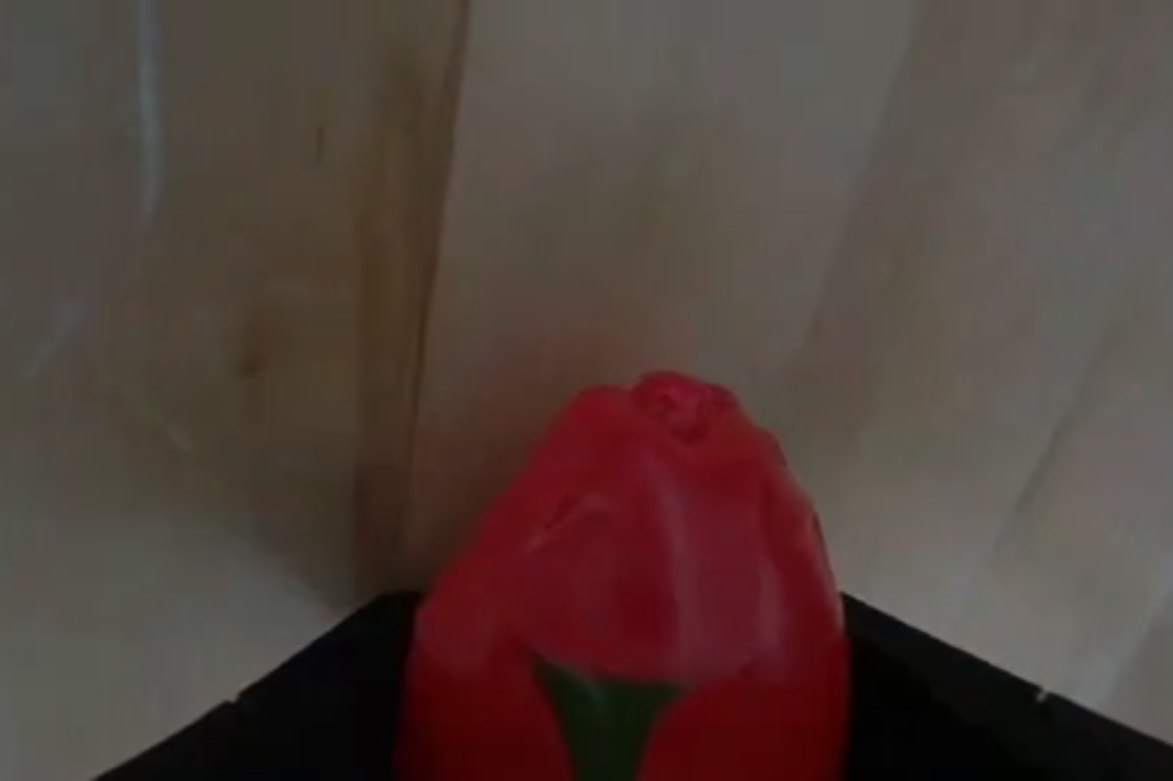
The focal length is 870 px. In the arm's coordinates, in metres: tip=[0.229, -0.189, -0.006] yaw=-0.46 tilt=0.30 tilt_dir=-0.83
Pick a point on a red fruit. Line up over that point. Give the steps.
Red fruit: at (622, 665)
Going straight down, the gripper lands at: (611, 637)
Offset right in the image ≈ -0.011 m
Offset up in the image ≈ 0.022 m, after correcting for the viewing angle (in raw pixels, the point is below the landing spot)
Image right, in the arm's axes = (cos(yaw), sin(yaw)) = (cos(-0.46), sin(-0.46)) = (0.896, -0.444)
Image up, in the arm's axes = (-sin(yaw), cos(yaw)) = (0.444, 0.896)
Move = offset right · image right + offset up · image up = -0.011 · (0.896, -0.444) + 0.022 · (0.444, 0.896) = (0.000, 0.025) m
Target = tip + move = (0.229, -0.189) + (0.000, 0.025) = (0.229, -0.164) m
Length of the move = √(0.000² + 0.025²) = 0.025 m
Lined up before the move (within 0.02 m)? 0.025 ≥ 0.02, so no
